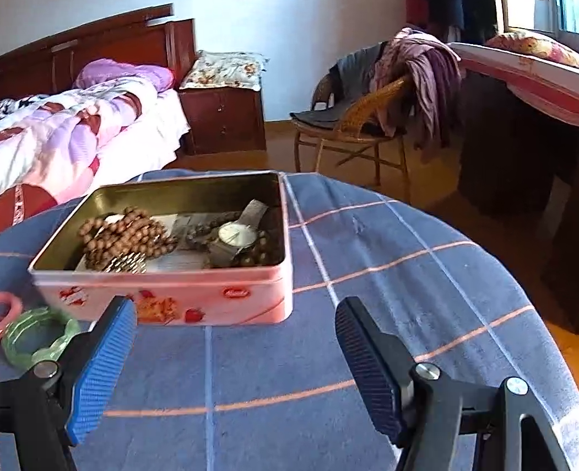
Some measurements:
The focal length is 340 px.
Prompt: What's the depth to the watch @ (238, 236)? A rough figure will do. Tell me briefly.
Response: Close to 25 cm.

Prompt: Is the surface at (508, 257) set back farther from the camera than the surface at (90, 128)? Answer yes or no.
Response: yes

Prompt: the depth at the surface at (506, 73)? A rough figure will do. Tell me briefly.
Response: I'd estimate 97 cm.

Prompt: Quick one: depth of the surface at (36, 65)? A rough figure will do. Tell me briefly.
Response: 173 cm or so.

